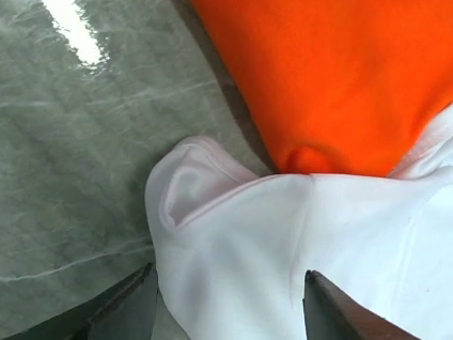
### I need to know whether the white cloth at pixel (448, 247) is less than 0.32m from the hand's fingertips.
yes

